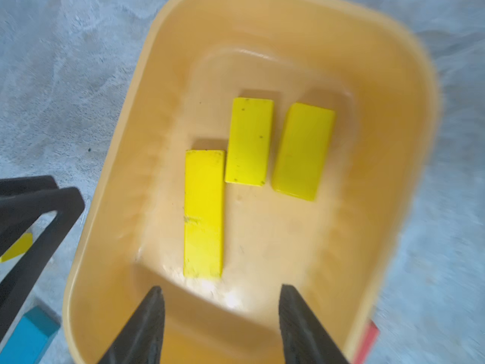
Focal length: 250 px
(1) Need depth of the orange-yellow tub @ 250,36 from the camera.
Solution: ~187 millimetres.
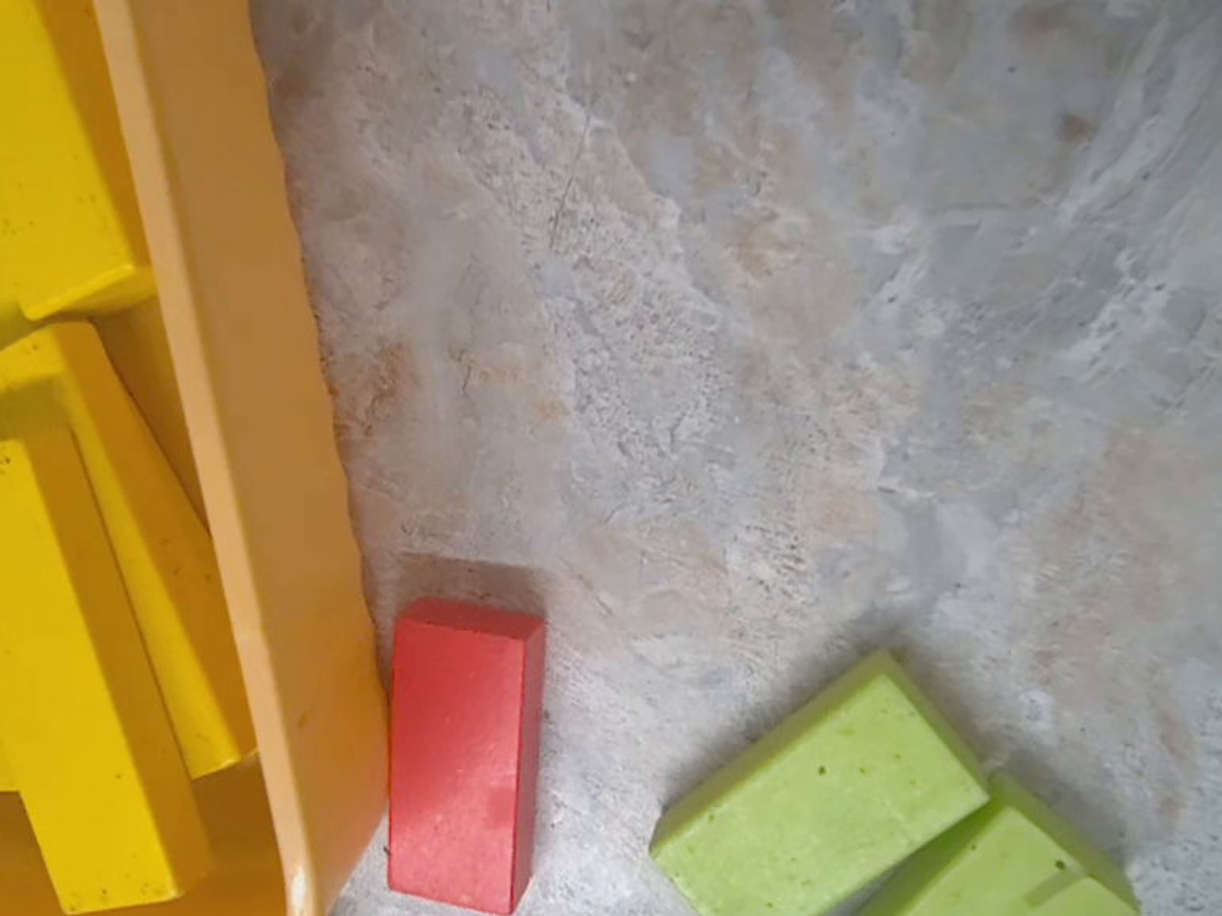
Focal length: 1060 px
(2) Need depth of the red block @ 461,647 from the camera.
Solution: ~219 millimetres.
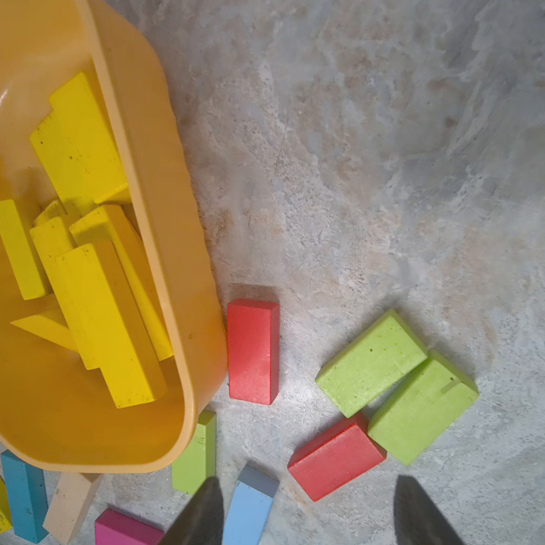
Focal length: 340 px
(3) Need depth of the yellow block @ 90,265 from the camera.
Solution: ~190 millimetres.
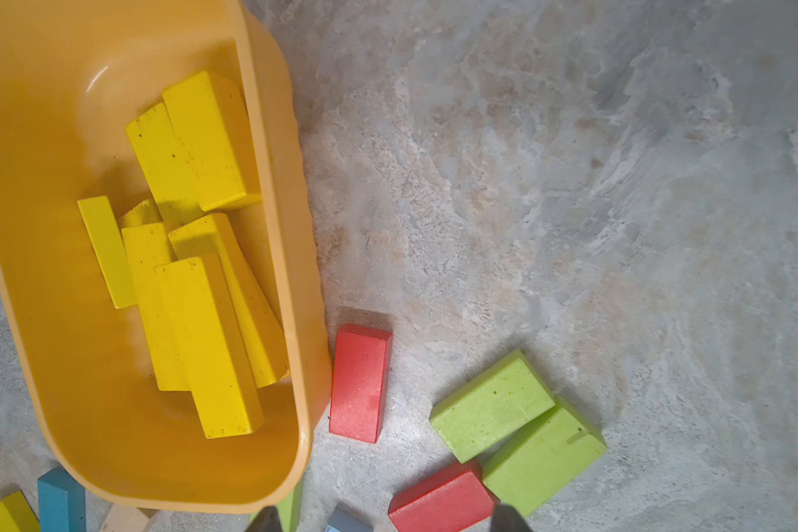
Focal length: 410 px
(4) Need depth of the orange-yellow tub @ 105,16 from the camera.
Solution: ~208 millimetres.
